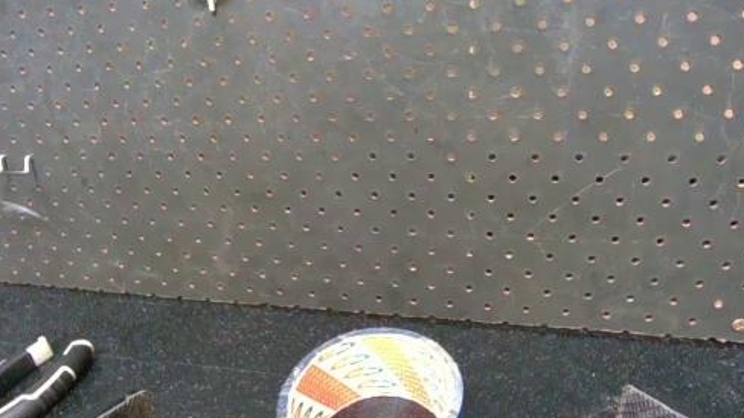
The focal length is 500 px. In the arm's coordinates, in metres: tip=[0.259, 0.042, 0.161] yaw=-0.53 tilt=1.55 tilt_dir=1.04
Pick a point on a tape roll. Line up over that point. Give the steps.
Tape roll: pixel (375, 362)
Going straight down, the gripper lands: below the image
Gap right in the image ≈ -0.017 m
Gap up in the image ≈ 0.138 m
Image right, in the arm's axes = (cos(yaw), sin(yaw)) = (cos(-0.53), sin(-0.53)) = (0.863, -0.506)
Image up, in the arm's axes = (-sin(yaw), cos(yaw)) = (0.506, 0.863)
Move = gap right · image right + gap up · image up = -0.017 · (0.863, -0.506) + 0.138 · (0.506, 0.863) = (0.055, 0.128) m
Target = tip + move = (0.259, 0.042) + (0.055, 0.128) = (0.314, 0.170) m
Length of the move = √(0.055² + 0.128²) = 0.139 m
Already lined up (within 0.02 m)? 0.139 ≥ 0.02, so no
